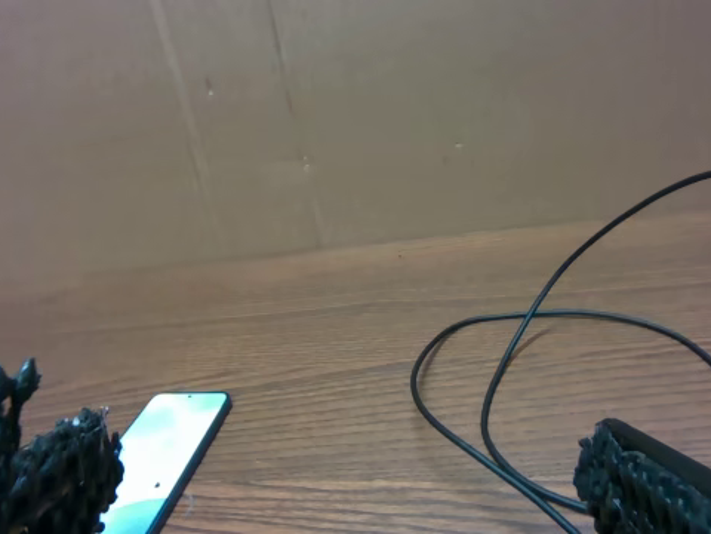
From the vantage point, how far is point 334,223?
641mm

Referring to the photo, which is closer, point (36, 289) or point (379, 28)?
point (379, 28)

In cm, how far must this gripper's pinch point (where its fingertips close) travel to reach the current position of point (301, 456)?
26.3

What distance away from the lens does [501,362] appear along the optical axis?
1.238ft

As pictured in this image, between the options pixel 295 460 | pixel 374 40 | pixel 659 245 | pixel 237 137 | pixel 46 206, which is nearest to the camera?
pixel 295 460

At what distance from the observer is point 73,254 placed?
0.727 m

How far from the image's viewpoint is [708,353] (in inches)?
13.76

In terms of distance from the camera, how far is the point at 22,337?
586mm

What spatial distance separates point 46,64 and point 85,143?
102 mm

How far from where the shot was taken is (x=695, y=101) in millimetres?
513

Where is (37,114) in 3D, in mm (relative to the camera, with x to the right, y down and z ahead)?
(-425, -203, 639)

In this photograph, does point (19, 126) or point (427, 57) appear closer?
point (427, 57)

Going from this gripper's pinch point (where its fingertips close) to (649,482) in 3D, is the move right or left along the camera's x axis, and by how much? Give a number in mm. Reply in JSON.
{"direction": "right", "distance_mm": 47}

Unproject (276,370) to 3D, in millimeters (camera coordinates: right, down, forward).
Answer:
(-71, 92, 431)

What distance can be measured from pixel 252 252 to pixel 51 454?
0.613 metres

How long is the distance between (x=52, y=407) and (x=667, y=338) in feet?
1.751

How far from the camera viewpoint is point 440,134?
571 mm

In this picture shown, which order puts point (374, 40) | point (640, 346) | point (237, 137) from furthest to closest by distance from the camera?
point (237, 137)
point (374, 40)
point (640, 346)

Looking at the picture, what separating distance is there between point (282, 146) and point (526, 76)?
11.78 inches

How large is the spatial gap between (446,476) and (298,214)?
420 millimetres

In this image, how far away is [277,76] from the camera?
572 millimetres

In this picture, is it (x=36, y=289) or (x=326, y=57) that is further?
(x=36, y=289)

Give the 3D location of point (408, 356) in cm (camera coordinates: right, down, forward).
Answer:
(4.5, 7.7, 41.4)

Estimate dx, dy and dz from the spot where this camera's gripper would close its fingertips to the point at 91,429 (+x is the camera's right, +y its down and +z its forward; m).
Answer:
(-0.048, -0.005, -0.009)

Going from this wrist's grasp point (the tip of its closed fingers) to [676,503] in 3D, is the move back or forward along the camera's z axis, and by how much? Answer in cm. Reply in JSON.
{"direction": "back", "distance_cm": 2.4}

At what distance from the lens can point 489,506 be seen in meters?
0.276

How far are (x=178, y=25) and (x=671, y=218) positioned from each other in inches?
24.40
